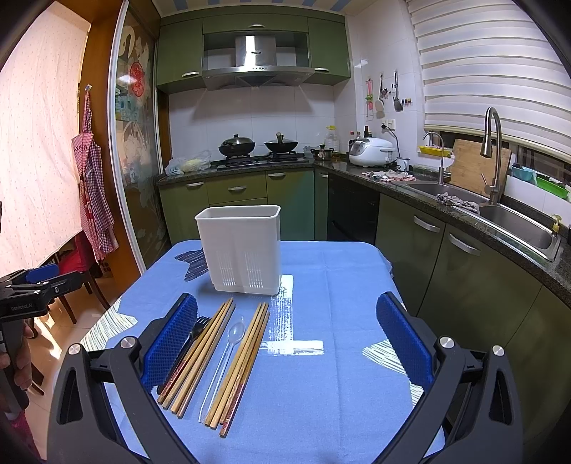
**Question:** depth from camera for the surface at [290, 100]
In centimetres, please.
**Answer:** 196.5 cm

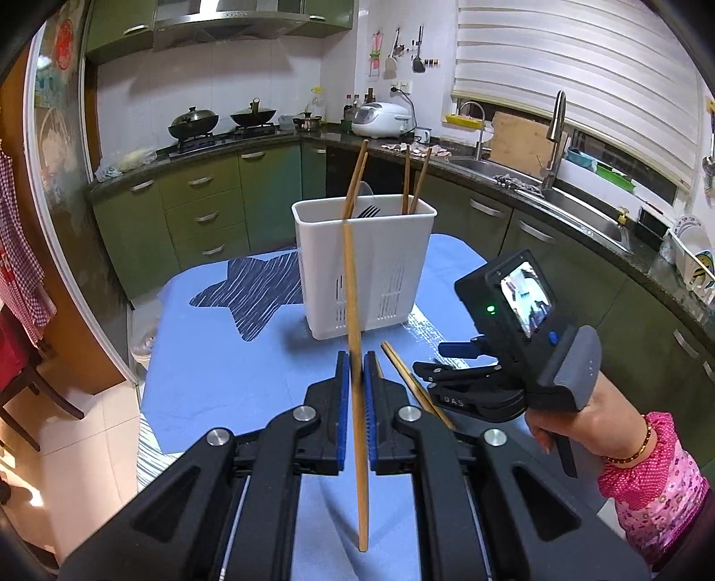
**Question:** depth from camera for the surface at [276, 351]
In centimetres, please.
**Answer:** 32.1 cm

